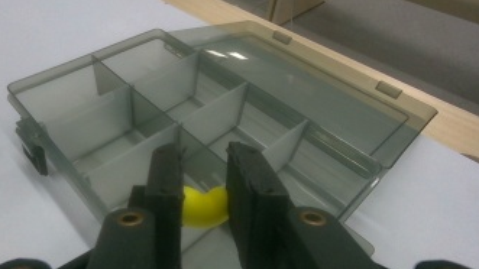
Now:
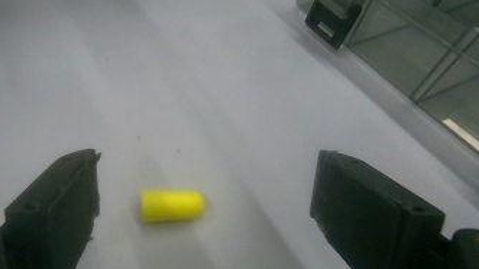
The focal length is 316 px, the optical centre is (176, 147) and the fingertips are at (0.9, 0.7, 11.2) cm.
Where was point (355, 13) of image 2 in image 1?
[37, 153]
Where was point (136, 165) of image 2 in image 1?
out of view
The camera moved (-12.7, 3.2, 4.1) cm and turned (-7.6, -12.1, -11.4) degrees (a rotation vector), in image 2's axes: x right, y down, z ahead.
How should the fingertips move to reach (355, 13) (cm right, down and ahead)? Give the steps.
Match in image 1: (37, 153)
Lens distortion: small
Without the rotation = (37, 153) rotated by (7.6, 12.1, 11.4) degrees = (115, 92)
Parallax in x = 115 − 355 = -240 px
Pixels from centre = 115 − 176 = -61 px
Depth = (focal length × move right − pixels from centre × move ahead) ÷ parallax = (316 × (-12.7) − (-61) × 4.1) ÷ (-240) = (-4013.2 − (-250.1)) ÷ (-240) = -3763.1 ÷ (-240) = 15.7 cm
Right of the camera = (x − centre x) × depth ÷ focal length = (355 − 176) × 15.7 ÷ 316 = 8.9 cm
Down from the camera = (y − centre y) × depth ÷ focal length = (13 − 147) × 15.7 ÷ 316 = -6.7 cm
From the fingertips = (right, down, depth) − fingertips = (8.9, -6.7, 15.7) − (0.9, 0.7, 11.2) = (8.0, -7.4, 4.5) cm
Between the fingers? no
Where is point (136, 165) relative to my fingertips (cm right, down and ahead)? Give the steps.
Match in image 1: out of view, so can't triangulate
Depth ≈ 14.1 cm
Right of the camera = (x − centre x) × depth ÷ focal length = (136 − 176) × 14.1 ÷ 316 = -1.8 cm
Down from the camera = (y − centre y) × depth ÷ focal length = (165 − 147) × 14.1 ÷ 316 = 0.8 cm
From the fingertips = (right, down, depth) − fingertips = (-1.8, 0.8, 14.1) − (0.9, 0.7, 11.2) = (-2.7, 0.1, 2.9) cm
Between the fingers? no
